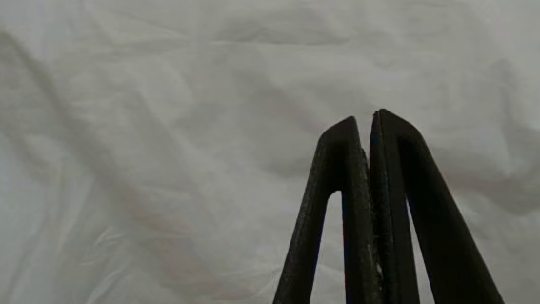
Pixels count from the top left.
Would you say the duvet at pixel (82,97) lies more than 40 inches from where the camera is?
no
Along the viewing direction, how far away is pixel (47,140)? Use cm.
roughly 46.0 centimeters
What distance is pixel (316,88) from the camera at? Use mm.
roughly 413 millimeters
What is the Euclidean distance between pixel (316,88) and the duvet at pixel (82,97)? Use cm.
roughly 16.6 centimeters
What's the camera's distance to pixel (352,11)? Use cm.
roughly 41.6 centimeters
